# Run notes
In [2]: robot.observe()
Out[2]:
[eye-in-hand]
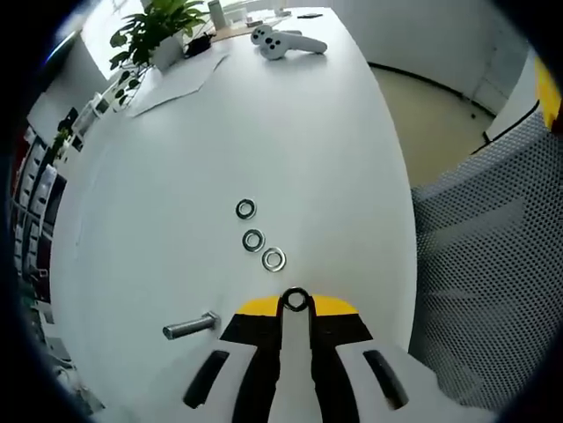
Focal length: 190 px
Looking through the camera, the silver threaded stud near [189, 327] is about 9.8 cm away.
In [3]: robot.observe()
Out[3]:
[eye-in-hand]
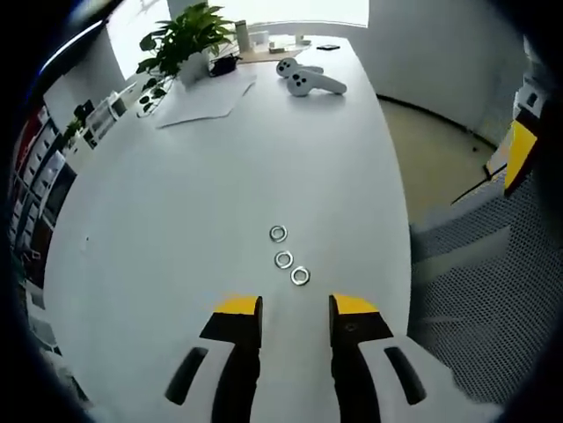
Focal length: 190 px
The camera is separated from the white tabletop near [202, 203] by 23.5 cm.
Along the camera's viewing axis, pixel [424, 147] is 129.0 cm out.
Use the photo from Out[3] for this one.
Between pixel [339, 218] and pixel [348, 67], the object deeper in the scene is pixel [348, 67].
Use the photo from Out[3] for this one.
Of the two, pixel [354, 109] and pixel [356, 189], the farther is pixel [354, 109].
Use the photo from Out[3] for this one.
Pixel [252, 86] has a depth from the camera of 41.1 cm.
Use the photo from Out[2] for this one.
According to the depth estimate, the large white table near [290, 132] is 19.5 cm from the camera.
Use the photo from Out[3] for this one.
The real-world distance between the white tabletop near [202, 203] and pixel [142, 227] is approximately 12.0 cm.
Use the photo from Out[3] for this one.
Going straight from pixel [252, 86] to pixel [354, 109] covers 28.3 cm.
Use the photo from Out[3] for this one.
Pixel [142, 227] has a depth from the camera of 22.3 cm.
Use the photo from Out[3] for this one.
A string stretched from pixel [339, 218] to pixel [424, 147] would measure 168.2 cm.
